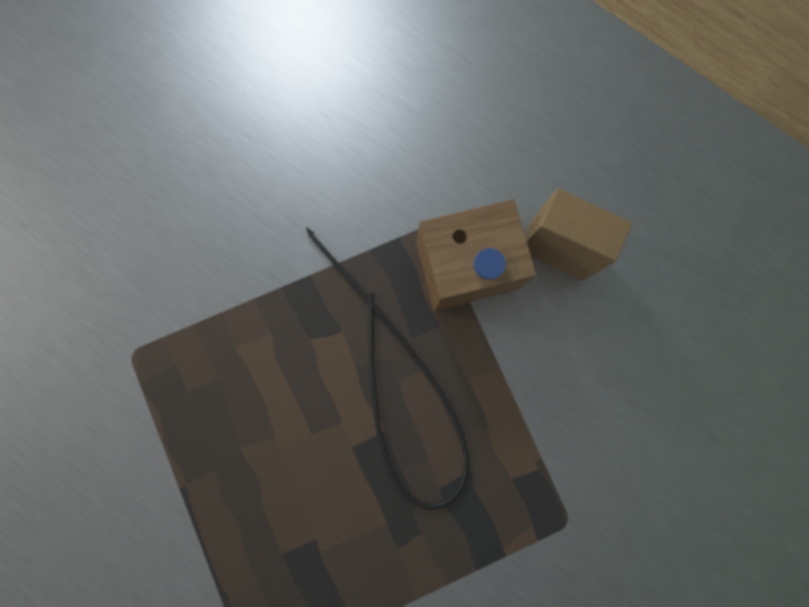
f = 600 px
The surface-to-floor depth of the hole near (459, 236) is 2 cm.
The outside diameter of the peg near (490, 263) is 3 cm.
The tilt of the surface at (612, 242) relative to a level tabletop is 0 degrees.
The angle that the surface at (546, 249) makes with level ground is 90 degrees.
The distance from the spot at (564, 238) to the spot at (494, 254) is 6 cm.
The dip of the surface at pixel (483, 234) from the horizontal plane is 0 degrees.
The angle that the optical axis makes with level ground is 81 degrees.
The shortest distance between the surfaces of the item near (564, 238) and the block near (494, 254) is 1 cm.
